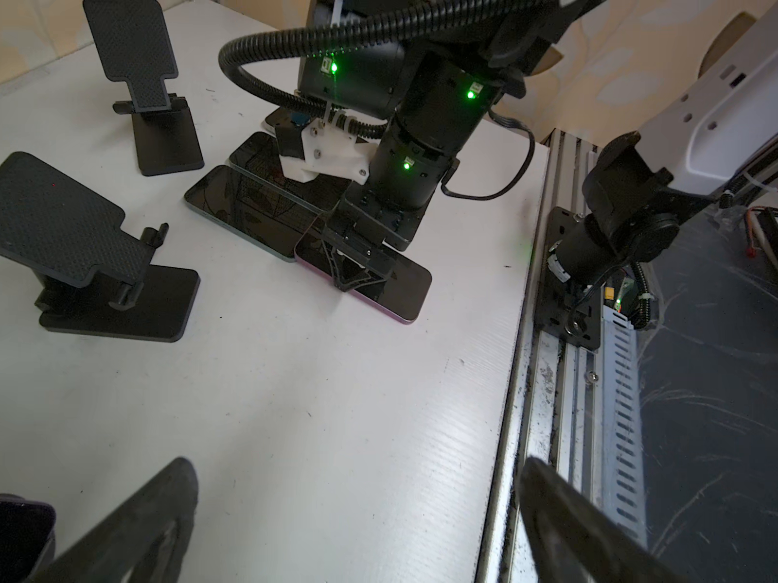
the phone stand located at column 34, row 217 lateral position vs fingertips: Left by 8.2in
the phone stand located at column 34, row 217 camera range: 8.3in
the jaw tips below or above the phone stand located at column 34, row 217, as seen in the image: Below
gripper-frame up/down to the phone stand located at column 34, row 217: Up by 1.3in
